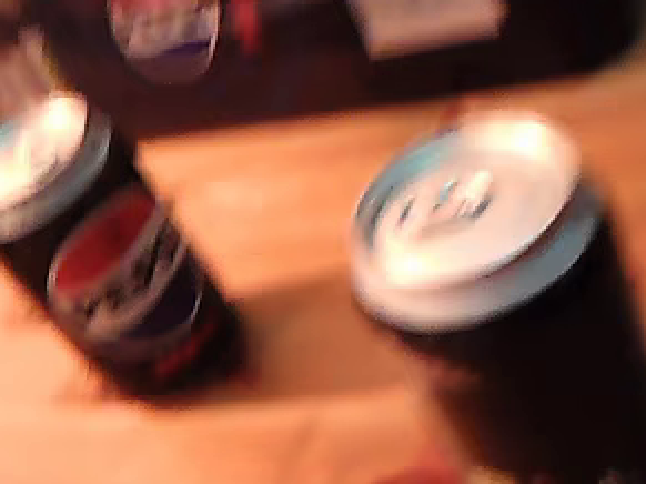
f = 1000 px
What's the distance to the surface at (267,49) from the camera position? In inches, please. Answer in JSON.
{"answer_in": 18.7}
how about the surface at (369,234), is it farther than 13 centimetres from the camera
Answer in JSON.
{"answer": true}
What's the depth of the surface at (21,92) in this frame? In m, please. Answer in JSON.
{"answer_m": 0.550}
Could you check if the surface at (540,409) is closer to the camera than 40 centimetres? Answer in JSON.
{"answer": true}
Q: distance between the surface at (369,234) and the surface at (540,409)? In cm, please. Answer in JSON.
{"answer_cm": 5.7}
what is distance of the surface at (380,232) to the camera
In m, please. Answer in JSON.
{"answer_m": 0.241}
